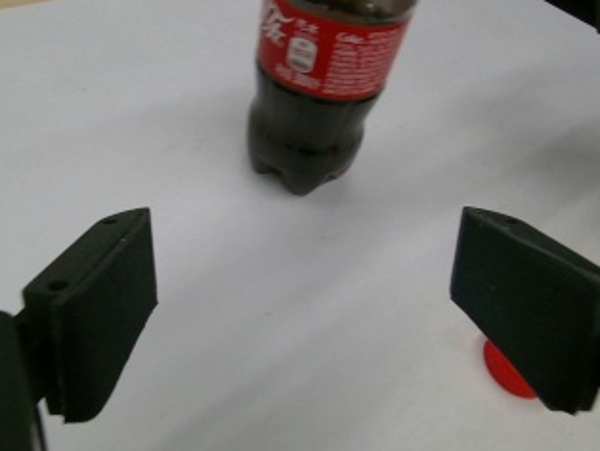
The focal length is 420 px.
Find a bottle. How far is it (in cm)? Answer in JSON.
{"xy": [329, 44], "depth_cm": 15.6}
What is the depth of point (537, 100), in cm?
32.0
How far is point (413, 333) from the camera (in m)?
0.19
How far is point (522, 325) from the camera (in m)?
0.08
